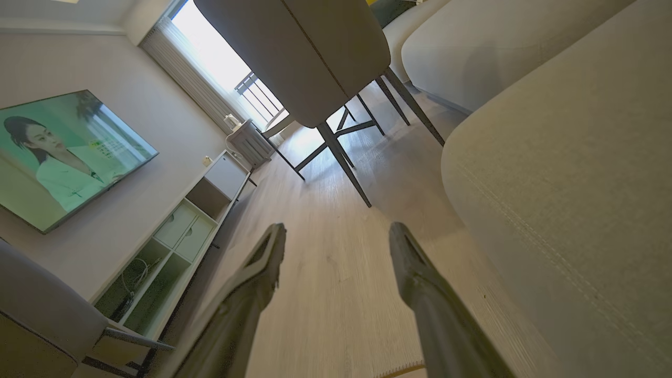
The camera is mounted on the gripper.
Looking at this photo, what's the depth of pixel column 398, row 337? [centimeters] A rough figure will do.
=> 63 cm, roughly.
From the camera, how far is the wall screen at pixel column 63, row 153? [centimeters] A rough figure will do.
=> That's 188 cm.
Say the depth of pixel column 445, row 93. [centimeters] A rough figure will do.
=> 109 cm, roughly.
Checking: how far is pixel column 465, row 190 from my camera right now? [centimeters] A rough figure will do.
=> 38 cm.
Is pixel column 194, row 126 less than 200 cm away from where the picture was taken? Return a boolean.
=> false
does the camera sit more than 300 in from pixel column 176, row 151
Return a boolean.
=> false
